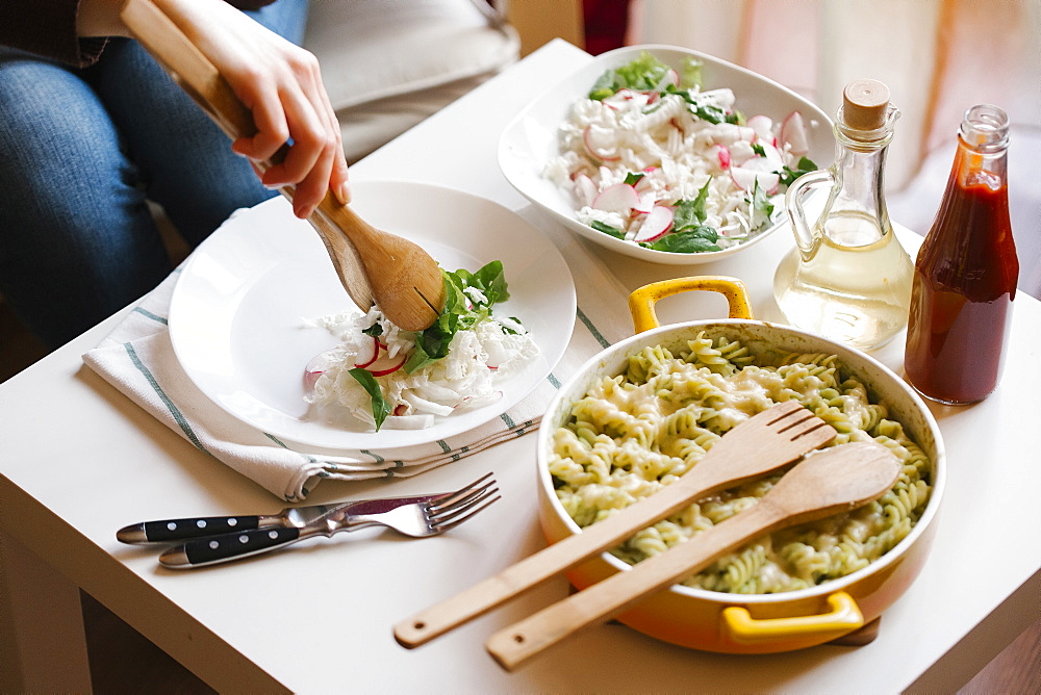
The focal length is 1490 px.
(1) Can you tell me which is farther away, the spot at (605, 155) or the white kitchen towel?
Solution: Probably the spot at (605, 155).
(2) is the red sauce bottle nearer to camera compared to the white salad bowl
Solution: Yes.
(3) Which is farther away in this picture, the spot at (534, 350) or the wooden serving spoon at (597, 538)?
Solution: The spot at (534, 350) is further.
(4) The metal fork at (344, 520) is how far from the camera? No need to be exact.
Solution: Depth: 0.88 meters.
